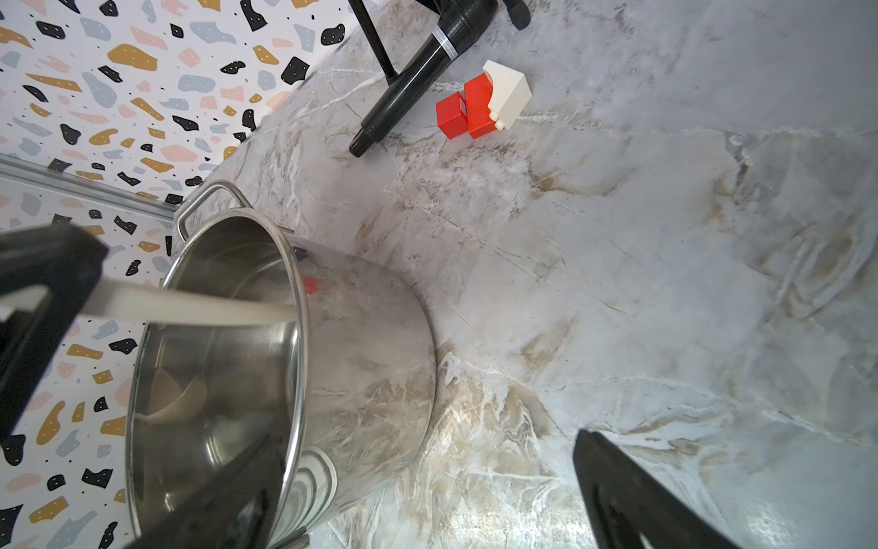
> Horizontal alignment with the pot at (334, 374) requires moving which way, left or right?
Left
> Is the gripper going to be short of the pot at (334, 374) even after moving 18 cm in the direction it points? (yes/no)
No
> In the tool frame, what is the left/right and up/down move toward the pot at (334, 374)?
6.3 cm left, 5.1 cm down
